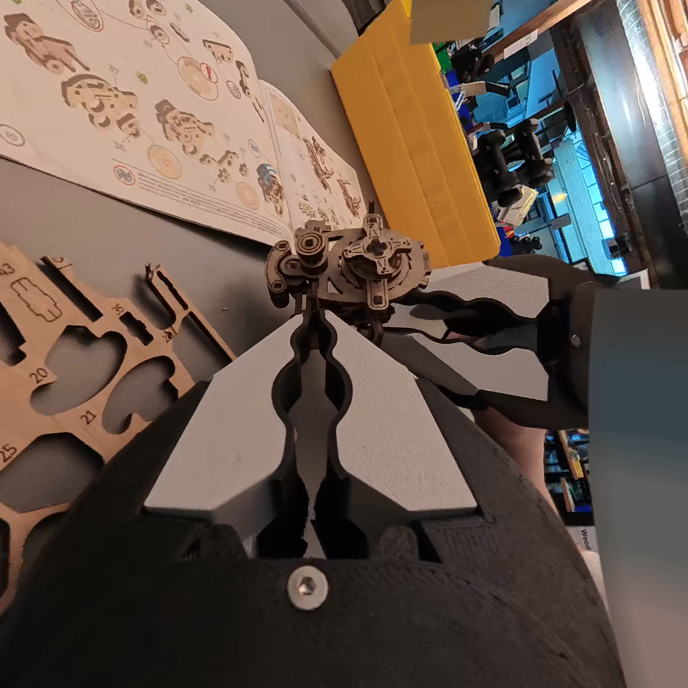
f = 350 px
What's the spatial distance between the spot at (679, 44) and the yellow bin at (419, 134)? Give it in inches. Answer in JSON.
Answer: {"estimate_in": 252.2}
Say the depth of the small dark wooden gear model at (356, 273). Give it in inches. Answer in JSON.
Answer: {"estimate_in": 5.8}
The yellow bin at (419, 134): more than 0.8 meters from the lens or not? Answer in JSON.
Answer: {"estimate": false}
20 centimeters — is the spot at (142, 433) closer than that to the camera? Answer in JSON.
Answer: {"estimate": true}
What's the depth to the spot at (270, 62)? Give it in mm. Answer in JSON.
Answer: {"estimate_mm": 270}
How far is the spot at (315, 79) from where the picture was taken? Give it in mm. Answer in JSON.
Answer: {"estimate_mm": 350}
